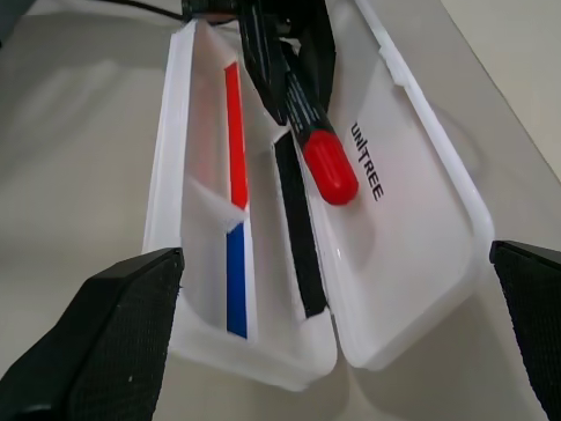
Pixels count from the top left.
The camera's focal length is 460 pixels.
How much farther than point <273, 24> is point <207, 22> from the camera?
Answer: 3.8 cm
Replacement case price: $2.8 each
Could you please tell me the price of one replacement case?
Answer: One replacement case costs $2.8.
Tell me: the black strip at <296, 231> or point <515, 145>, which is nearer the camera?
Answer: The black strip at <296, 231>
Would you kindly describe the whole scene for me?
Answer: An open white plastic case with compartments rests on a pale surface, with red, blue and black strips visible in it. A dark robotic gripper holds a black object with a rounded red end over the case. Black gripper fingers appear at the left and right edges of the view.
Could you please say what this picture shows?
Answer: The picture shows a dark gripper holding a red-tipped black object above an open white case on a pale surface.
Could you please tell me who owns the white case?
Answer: The photo can't show that.
